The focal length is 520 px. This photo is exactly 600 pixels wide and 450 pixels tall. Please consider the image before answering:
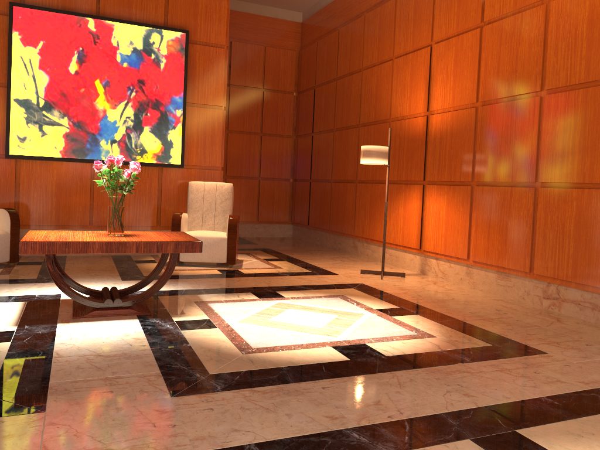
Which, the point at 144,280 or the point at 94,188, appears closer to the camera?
the point at 144,280

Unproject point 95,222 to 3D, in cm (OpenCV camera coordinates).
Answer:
(-248, 22, 631)

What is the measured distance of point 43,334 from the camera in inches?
123

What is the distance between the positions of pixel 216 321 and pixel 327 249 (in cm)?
463

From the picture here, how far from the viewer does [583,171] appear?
4124 millimetres

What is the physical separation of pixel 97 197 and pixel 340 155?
3556mm

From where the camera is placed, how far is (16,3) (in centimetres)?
580

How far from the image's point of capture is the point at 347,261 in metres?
6.85

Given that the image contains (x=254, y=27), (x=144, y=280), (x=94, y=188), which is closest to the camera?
(x=144, y=280)

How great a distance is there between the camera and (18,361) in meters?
2.66

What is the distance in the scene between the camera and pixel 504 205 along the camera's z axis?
4.88 m

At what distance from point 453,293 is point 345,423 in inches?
124

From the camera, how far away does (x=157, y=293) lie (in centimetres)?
438

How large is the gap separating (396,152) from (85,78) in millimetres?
3872

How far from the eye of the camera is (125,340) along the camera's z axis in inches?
121

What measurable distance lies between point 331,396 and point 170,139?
4.83m

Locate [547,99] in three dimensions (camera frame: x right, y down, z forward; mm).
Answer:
(2129, -897, 4465)

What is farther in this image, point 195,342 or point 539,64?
point 539,64

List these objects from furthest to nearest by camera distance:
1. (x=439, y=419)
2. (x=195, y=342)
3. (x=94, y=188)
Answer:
1. (x=94, y=188)
2. (x=195, y=342)
3. (x=439, y=419)

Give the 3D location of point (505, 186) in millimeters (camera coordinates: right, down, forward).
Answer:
(1939, -166, 4901)

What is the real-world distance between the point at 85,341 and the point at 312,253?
15.5 ft

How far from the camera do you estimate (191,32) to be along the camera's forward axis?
6.65m

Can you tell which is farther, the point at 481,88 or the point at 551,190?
the point at 481,88
